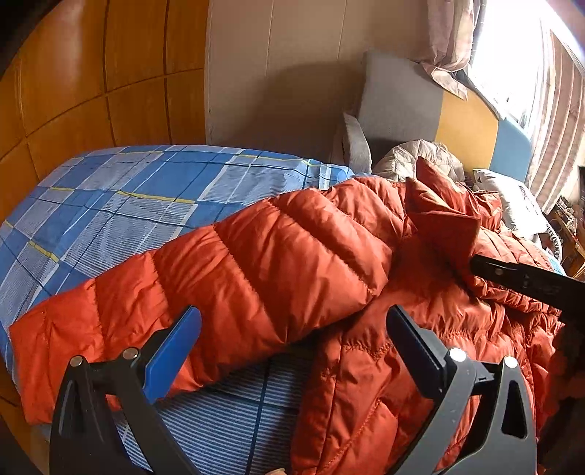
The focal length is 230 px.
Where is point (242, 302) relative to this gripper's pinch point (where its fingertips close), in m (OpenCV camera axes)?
(-0.033, 0.004, 0.017)

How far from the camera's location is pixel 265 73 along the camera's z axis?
1.005 m

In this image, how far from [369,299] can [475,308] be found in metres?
0.114

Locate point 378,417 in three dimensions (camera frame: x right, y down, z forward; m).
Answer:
(0.051, 0.100, 0.096)

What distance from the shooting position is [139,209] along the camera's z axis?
0.859ft

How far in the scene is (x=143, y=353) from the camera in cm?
6.5

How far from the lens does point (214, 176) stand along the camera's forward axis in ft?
1.065

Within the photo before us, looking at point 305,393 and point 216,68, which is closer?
point 305,393

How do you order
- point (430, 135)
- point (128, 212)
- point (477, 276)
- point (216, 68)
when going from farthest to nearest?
point (216, 68), point (430, 135), point (128, 212), point (477, 276)

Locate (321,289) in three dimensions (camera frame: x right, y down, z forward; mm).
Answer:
(19, 29, 146)

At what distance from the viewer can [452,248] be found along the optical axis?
0.176m

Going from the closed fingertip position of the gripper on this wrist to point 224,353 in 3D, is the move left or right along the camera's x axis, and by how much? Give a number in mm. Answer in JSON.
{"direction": "left", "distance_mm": 42}

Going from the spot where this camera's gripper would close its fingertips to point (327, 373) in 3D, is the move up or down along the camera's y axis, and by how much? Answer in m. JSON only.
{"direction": "down", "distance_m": 0.049}

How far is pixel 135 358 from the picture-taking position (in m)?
0.060

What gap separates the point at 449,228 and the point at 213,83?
1.482m

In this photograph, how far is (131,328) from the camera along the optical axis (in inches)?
5.11

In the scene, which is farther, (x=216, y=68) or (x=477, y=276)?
(x=216, y=68)

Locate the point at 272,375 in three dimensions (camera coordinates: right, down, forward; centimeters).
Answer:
(-1.4, 9.5, 14.6)

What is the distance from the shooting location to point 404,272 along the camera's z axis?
0.629 ft

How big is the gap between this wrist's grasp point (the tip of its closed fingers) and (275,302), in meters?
0.019

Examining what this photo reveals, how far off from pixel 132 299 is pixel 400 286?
22.9 cm

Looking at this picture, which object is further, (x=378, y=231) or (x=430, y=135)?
(x=430, y=135)

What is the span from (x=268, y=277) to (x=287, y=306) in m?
0.029

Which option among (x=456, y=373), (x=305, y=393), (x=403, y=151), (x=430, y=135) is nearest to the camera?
(x=456, y=373)

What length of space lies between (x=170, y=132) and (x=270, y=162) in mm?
986

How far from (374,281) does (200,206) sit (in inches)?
8.86

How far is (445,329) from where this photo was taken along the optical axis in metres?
0.138
